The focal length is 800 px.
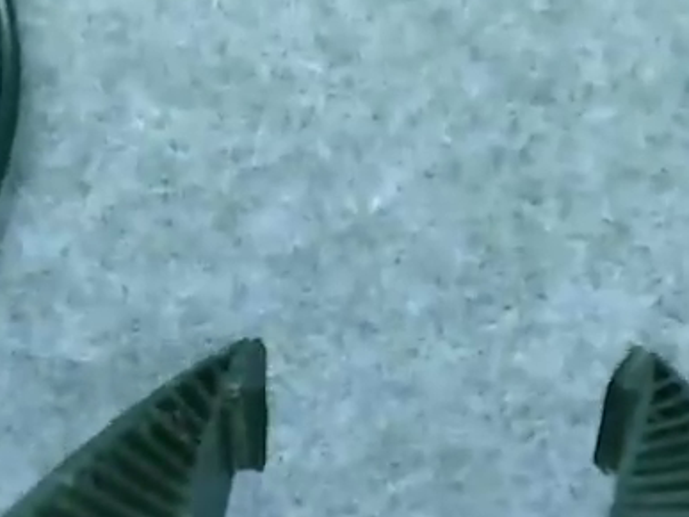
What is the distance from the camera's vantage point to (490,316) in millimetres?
141

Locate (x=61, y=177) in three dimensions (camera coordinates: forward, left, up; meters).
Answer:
(0.136, 0.048, 0.014)

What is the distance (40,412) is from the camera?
137 mm

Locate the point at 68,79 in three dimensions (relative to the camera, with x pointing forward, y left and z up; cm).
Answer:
(13.5, 4.7, 3.1)

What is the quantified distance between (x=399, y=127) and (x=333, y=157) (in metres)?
0.013

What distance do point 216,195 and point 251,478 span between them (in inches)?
1.92

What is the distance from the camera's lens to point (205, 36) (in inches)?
5.38

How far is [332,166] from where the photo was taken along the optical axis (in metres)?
0.139

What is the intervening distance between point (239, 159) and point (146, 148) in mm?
16

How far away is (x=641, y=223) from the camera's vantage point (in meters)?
0.143

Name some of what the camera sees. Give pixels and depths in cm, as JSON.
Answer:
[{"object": "carpet", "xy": [453, 47], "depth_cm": 14.0}]

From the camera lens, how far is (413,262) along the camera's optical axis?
0.140 metres

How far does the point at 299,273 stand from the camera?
0.456 feet

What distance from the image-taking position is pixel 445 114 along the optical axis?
0.140 meters

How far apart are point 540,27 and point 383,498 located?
8.6 cm
